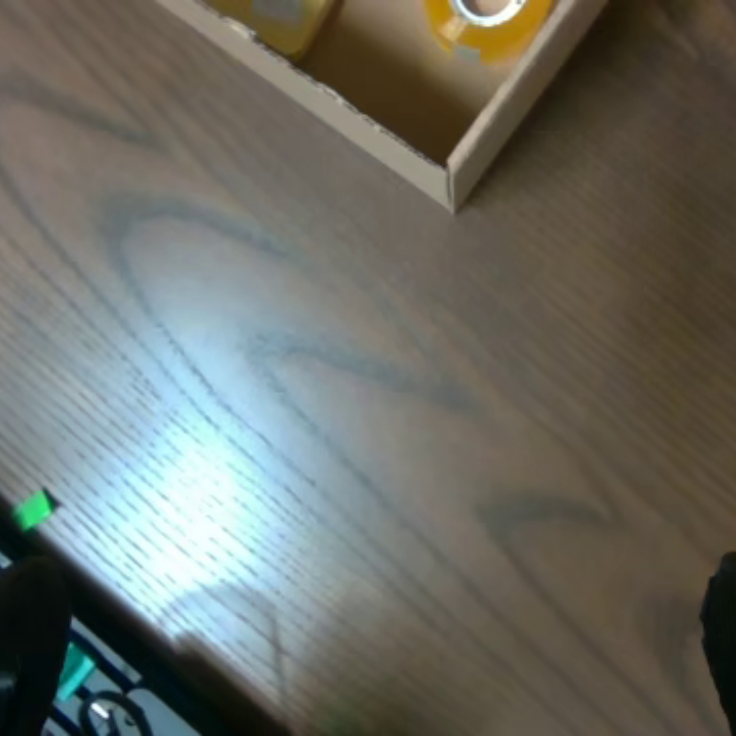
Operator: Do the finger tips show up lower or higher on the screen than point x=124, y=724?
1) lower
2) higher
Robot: 2
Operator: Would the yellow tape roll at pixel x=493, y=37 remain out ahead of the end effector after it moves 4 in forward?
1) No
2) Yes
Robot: 2
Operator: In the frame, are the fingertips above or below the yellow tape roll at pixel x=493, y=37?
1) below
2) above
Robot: 1
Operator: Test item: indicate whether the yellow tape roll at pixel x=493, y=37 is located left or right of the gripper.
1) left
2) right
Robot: 2
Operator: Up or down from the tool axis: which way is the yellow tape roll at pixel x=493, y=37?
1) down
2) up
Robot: 2
